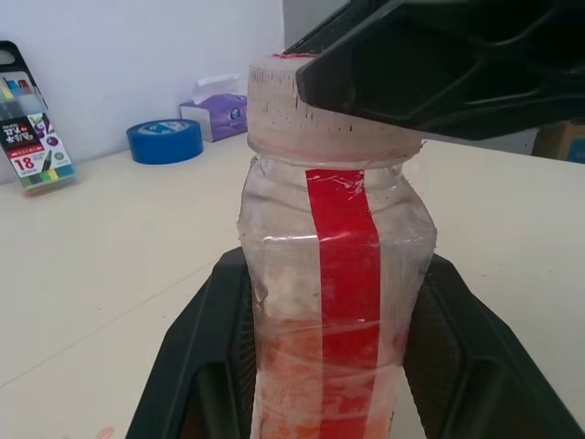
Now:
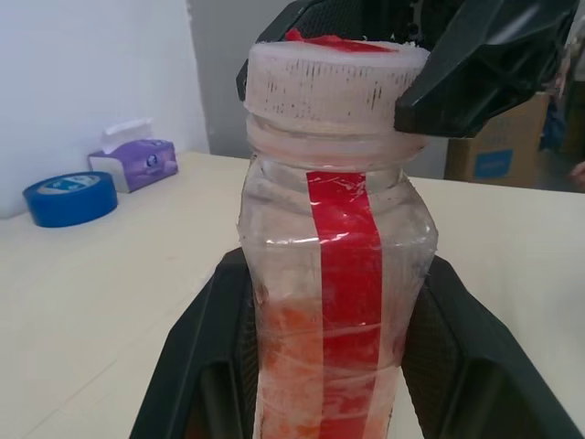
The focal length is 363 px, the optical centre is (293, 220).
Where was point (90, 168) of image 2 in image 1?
[180, 116]
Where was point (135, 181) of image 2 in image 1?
[219, 132]
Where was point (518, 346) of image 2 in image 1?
on the gripper
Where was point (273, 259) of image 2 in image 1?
moved
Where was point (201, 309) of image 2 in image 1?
on the gripper
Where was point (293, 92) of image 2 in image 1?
moved
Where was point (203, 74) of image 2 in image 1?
[290, 33]
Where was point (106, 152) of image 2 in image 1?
[196, 102]
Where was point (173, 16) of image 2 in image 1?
out of view
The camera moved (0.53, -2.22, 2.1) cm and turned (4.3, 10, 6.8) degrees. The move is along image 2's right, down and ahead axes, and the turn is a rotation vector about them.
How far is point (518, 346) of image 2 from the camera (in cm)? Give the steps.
Match in image 1: it moves with the camera, so can't triangulate
Estimated depth ≈ 6.2 cm
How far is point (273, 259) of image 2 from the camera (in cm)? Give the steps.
Match in image 1: it moved, so can't triangulate
Estimated depth ≈ 6.4 cm
